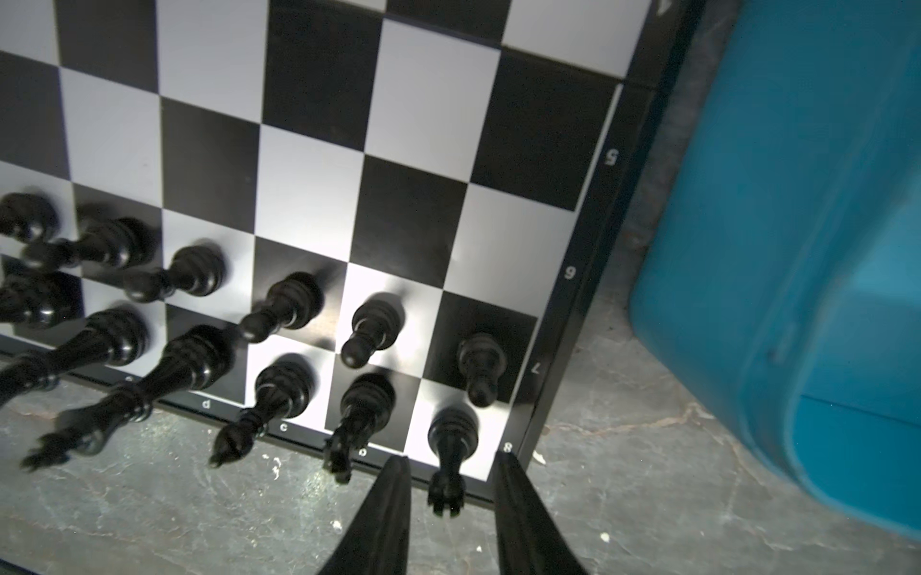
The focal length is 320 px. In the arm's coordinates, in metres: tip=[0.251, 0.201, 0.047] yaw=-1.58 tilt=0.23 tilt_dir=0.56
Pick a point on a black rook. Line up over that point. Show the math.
Black rook: pixel (451, 433)
Going straight down, the gripper lands at: (446, 469)
Gap right in the picture ≈ 0.000 m
Gap up in the picture ≈ 0.000 m
Picture right, in the arm's axes = (cos(yaw), sin(yaw)) = (cos(-1.58), sin(-1.58)) = (-0.009, -1.000)
Picture up, in the arm's axes = (-sin(yaw), cos(yaw)) = (1.000, -0.009)
Move = gap right × picture right + gap up × picture up = 0.000 × (-0.009, -1.000) + 0.000 × (1.000, -0.009) = (0.000, 0.000) m
Goal = tip + move = (0.251, 0.201) + (0.000, 0.000) = (0.251, 0.201) m
Length of the move = √(0.000² + 0.000²) = 0.000 m
Lined up to begin with (within 0.02 m)? 0.000 < 0.02, so yes
